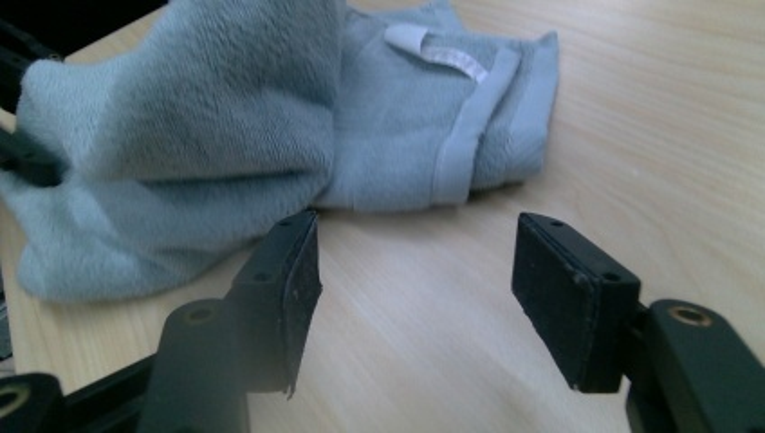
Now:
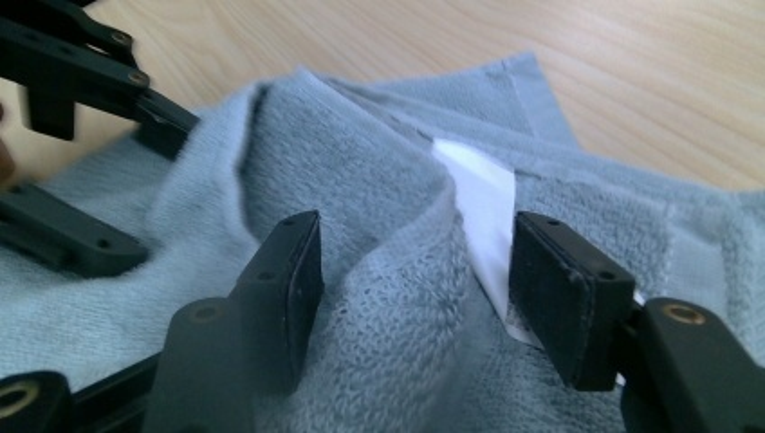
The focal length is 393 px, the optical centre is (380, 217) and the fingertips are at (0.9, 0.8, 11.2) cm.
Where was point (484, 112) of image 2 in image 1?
[418, 21]
